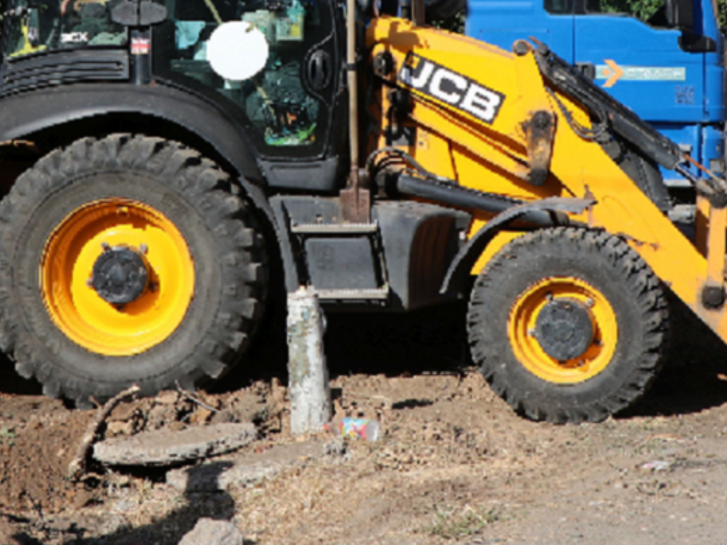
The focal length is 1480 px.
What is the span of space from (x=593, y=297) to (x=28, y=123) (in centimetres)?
291

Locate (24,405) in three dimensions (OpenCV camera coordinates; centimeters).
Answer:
(-177, 70, 760)

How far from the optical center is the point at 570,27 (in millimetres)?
11200

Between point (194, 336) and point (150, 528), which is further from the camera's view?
point (194, 336)

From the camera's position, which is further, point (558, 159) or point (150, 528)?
point (558, 159)

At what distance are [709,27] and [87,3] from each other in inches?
216

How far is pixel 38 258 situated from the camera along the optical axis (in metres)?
7.30

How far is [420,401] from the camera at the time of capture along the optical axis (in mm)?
7562

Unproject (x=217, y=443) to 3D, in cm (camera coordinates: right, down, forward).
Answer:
(-66, 78, 674)

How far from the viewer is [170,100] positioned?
23.8ft

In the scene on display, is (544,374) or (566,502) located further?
(544,374)

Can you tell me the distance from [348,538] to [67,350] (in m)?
2.25

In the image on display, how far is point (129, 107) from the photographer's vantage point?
724cm

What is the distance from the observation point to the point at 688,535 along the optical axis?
548cm

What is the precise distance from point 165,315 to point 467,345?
6.74ft

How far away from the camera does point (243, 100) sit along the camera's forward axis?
7302 millimetres

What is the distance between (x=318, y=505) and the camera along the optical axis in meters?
6.15

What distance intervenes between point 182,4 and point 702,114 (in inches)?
203

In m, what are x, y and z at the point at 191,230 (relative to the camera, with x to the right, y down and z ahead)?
(-0.85, -0.21, 7.22)

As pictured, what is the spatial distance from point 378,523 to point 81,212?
7.97 feet

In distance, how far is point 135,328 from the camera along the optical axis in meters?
7.46
